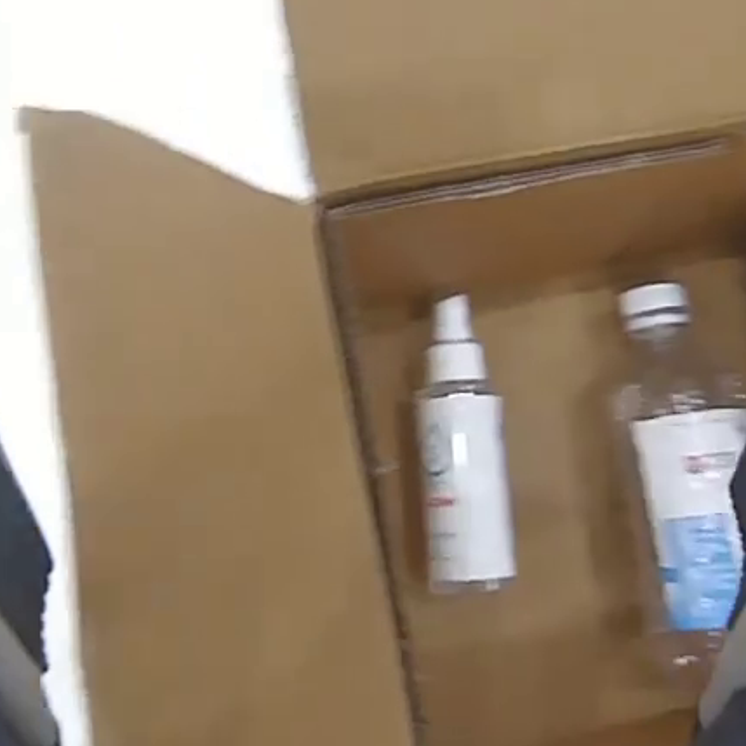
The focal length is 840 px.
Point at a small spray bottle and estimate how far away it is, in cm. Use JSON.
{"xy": [459, 416], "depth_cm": 38.1}
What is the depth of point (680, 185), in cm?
31.1
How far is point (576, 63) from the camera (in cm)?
24.0
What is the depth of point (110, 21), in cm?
45.6
